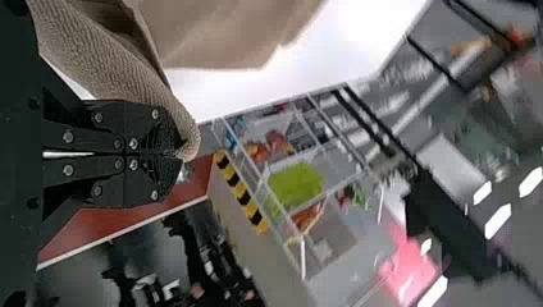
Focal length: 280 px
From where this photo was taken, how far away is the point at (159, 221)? 2.964 m from the camera.
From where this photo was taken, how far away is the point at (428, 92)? 5.118 m from the camera.
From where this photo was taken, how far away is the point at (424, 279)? 2.421 m from the camera.
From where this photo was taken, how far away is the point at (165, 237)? 3.445 m from the camera.
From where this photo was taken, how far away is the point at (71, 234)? 2.220 m from the camera.
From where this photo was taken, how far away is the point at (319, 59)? 0.691 m from the camera.
